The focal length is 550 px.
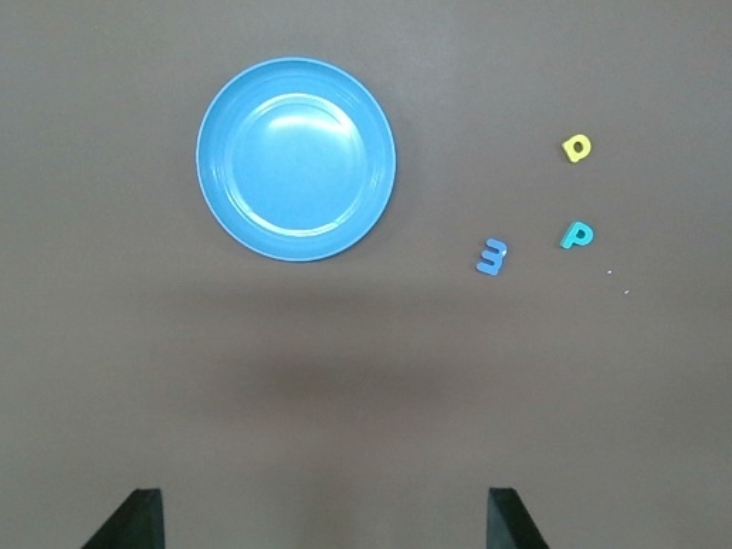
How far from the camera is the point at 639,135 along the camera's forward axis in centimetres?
57.2

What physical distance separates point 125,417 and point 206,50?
41.3cm

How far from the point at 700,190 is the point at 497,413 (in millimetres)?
325

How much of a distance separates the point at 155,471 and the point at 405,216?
0.42 meters

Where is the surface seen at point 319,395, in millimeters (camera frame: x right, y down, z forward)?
(-53, 138, 623)

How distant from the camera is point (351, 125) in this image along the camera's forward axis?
1.839 ft

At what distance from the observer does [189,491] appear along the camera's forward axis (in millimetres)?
646

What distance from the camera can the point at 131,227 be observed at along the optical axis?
582 millimetres

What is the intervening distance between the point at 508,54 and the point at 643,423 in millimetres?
442

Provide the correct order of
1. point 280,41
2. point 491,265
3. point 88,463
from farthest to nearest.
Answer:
1. point 88,463
2. point 491,265
3. point 280,41

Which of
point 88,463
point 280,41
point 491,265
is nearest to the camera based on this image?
point 280,41

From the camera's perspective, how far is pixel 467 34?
0.55m

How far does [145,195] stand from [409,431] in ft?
1.29

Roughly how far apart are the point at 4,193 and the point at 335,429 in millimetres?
438

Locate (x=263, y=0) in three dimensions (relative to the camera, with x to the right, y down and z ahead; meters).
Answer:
(-0.100, -0.266, 0.540)

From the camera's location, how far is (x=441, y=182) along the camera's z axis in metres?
0.58

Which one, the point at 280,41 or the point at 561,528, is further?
the point at 561,528

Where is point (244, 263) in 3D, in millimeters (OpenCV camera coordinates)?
(-131, -12, 592)

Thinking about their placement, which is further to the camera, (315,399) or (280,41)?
(315,399)

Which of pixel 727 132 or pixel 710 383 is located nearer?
pixel 727 132

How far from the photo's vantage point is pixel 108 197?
0.58 m

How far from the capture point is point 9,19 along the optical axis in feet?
1.77

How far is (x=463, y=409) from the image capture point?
62.9 cm
